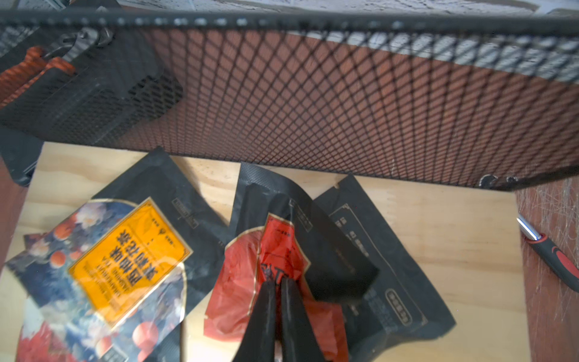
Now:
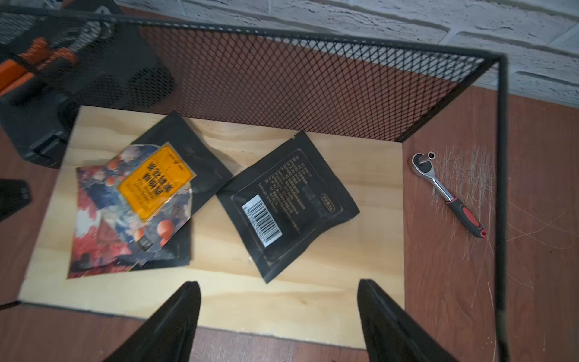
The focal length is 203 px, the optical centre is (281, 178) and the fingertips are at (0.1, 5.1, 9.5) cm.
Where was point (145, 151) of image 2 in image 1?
[114, 212]
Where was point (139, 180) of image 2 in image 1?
[104, 259]
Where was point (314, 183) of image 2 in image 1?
[372, 267]
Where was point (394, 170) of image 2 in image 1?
[502, 242]
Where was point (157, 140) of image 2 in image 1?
[132, 194]
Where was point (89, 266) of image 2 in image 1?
out of view
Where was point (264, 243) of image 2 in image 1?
out of view
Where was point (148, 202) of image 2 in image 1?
[119, 295]
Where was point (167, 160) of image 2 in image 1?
[148, 228]
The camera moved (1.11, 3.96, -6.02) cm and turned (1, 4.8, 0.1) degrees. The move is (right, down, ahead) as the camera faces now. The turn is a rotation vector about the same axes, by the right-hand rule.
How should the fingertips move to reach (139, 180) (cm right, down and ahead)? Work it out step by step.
Same point in image 1: (104, 259)
Lens distortion: small
Without the rotation = (104, 259) rotated by (-1, -4.8, -0.1) degrees = (70, 270)
Shift in y = 270 - 180 = 90 px
Pixels from centre = 270 - 178 = 92 px
Depth = (focal length · move down - pixels from centre · move ahead) / shift = (203 · 3.96 - 92 · (-6.02)) / 90 = (803.88 - (-553.84)) / 90 = 1357.72 / 90 = 15.1 cm
Right of the camera = (x - centre x) · depth / focal length = (139 - 281) · 15.1 / 203 = -10.6 cm
Down from the camera = (y - centre y) · depth / focal length = (180 - 178) · 15.1 / 203 = 0.1 cm
Offset = (right, down, depth) - fingertips = (-10.6, 0.1, 15.1) - (0.1, 5.1, 9.5) = (-10.7, -5.0, 5.6) cm
Between the fingers? no
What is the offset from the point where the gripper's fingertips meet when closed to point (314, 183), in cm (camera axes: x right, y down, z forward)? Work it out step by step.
Same point in image 1: (372, 267)
Lens distortion: small
Without the rotation = (372, 267) rotated by (-1, -4.8, -0.1) degrees = (353, 268)
Shift in y = 268 - 183 = 85 px
Pixels from centre = 268 - 178 = 90 px
Depth = (focal length · move down - pixels from centre · move ahead) / shift = (203 · 3.96 - 90 · (-6.02)) / 85 = (803.88 - (-541.8)) / 85 = 1345.68 / 85 = 15.8 cm
Right of the camera = (x - centre x) · depth / focal length = (314 - 281) · 15.8 / 203 = 2.6 cm
Down from the camera = (y - centre y) · depth / focal length = (183 - 178) · 15.8 / 203 = 0.4 cm
Offset = (right, down, depth) - fingertips = (2.6, 0.4, 15.8) - (0.1, 5.1, 9.5) = (2.5, -4.7, 6.3) cm
Between the fingers? no
